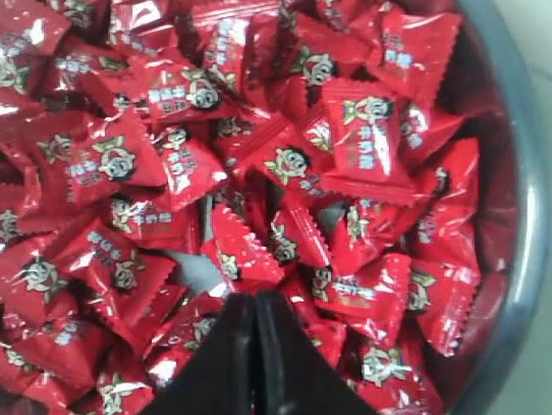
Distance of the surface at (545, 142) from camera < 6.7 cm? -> No
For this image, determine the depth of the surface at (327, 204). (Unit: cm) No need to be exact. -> 18 cm, roughly.
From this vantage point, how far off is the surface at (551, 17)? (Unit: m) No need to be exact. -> Its depth is about 0.18 m.
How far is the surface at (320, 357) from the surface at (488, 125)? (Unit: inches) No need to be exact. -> Looks like 4 in.
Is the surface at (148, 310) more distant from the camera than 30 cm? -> No
